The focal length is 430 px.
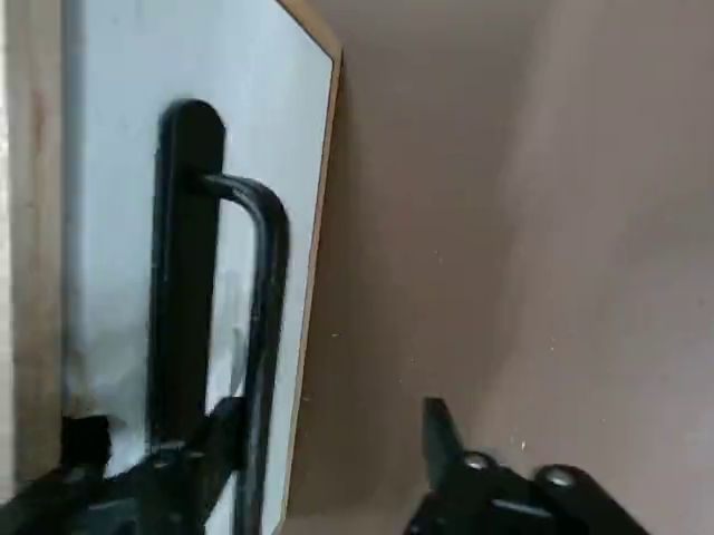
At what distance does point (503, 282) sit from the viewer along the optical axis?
0.800 ft

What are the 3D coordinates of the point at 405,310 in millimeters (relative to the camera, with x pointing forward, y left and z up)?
(262, -28, -22)

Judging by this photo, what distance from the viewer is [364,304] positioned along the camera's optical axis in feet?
0.88

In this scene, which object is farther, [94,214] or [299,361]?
[299,361]

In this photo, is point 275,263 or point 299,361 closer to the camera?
point 275,263

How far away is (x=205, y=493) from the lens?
0.356ft

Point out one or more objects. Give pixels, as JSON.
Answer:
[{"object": "black wire handle", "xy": [266, 291]}]

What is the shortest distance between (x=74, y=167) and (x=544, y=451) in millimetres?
264

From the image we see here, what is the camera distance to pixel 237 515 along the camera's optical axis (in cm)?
13.5

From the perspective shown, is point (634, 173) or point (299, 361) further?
point (299, 361)

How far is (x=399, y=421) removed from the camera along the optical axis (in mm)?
273

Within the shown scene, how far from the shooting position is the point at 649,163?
0.710ft

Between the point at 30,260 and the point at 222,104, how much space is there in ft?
0.26

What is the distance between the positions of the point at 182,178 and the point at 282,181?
7.6cm

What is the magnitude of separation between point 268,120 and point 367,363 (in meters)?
0.16

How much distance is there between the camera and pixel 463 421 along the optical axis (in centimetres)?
26.0

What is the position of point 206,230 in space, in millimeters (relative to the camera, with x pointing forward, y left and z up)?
(141, 50, 14)

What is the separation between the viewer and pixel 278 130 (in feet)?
0.61
